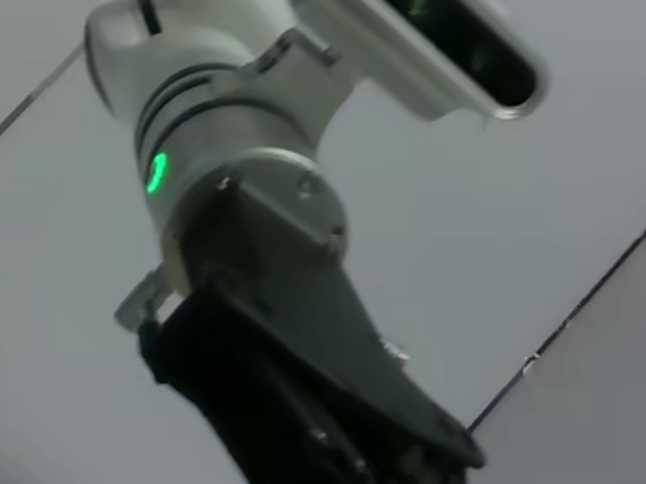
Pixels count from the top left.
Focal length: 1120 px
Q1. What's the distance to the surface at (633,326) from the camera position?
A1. 88.7cm

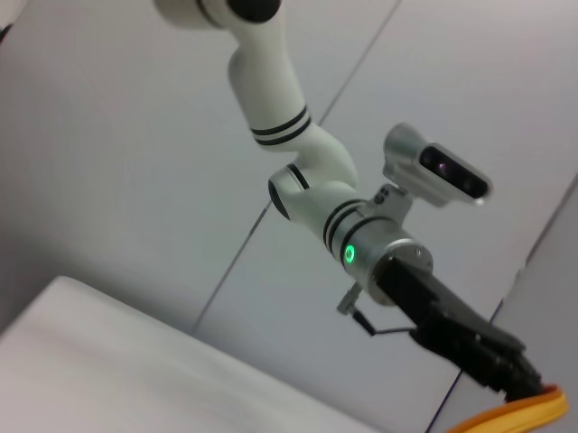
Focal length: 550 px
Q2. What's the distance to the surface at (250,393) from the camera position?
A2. 70.0cm

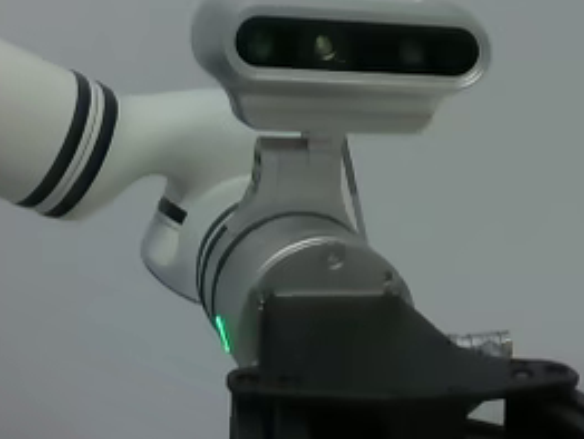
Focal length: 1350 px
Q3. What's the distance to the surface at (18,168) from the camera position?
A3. 51.4cm

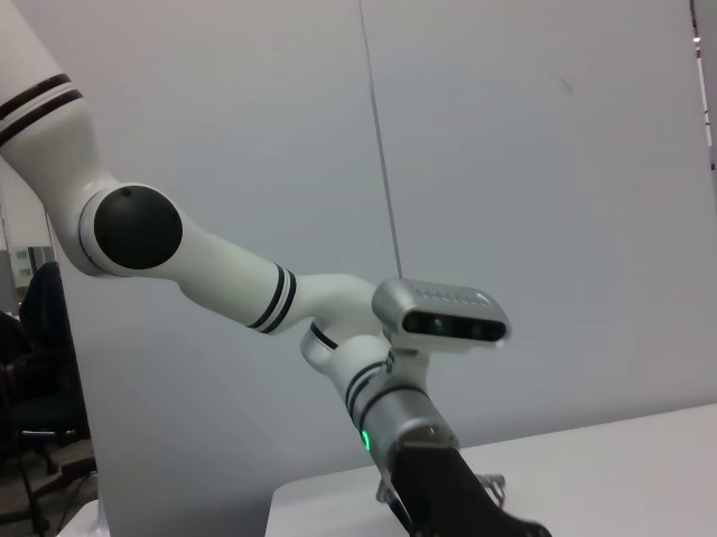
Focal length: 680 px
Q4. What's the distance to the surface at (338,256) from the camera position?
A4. 85.3cm

